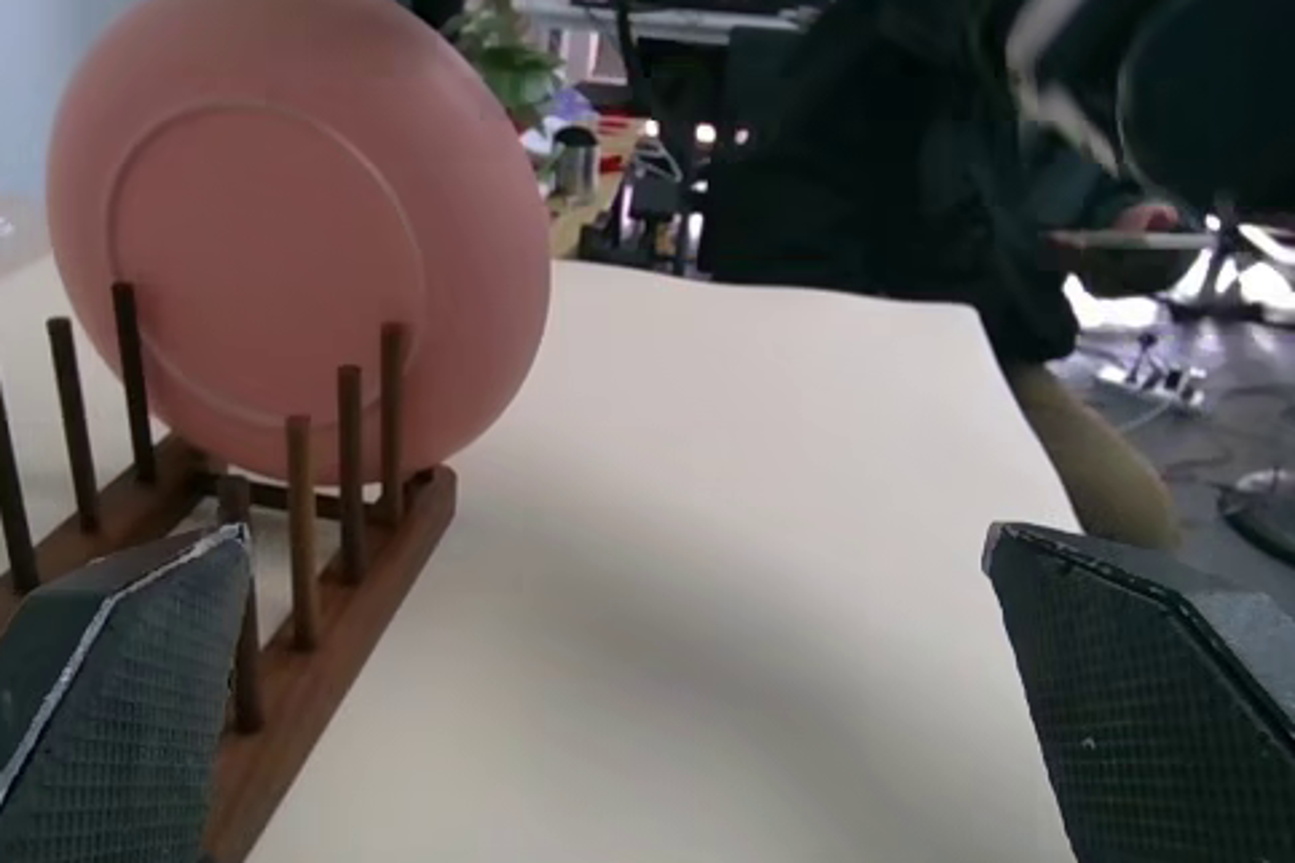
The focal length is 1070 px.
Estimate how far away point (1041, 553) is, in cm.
9.4
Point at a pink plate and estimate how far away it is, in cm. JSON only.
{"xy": [282, 156], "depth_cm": 34.7}
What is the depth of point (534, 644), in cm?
35.9
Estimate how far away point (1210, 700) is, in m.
0.07
